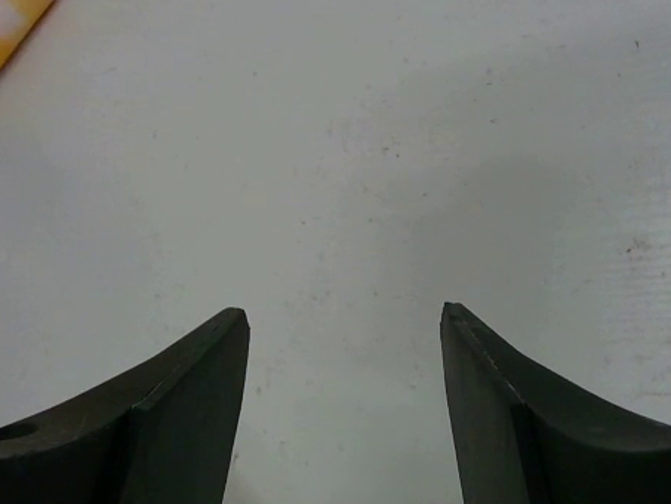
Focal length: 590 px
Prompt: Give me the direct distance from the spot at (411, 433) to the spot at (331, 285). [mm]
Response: 74

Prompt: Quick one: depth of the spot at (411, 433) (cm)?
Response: 23.2

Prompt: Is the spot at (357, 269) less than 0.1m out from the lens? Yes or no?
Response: No.

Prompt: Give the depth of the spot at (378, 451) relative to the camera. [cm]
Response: 23.8

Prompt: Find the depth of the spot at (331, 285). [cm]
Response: 26.8

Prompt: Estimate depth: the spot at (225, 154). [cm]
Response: 32.4

